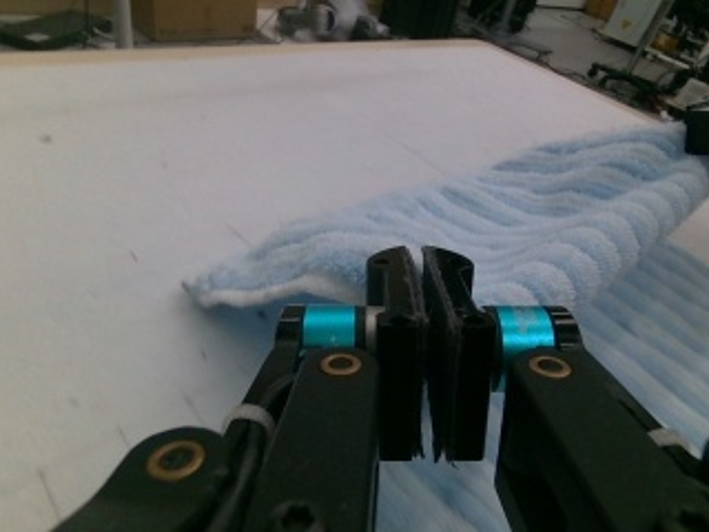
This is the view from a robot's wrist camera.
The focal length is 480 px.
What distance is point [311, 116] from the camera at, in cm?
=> 32.5 cm or so.
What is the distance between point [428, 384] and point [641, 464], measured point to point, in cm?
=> Somewhere around 4.1 cm.
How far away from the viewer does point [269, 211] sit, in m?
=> 0.233 m or so.
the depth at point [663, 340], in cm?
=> About 21.7 cm.
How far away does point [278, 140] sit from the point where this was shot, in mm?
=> Maybe 290 mm.
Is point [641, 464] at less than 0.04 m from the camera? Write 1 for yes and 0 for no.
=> 0
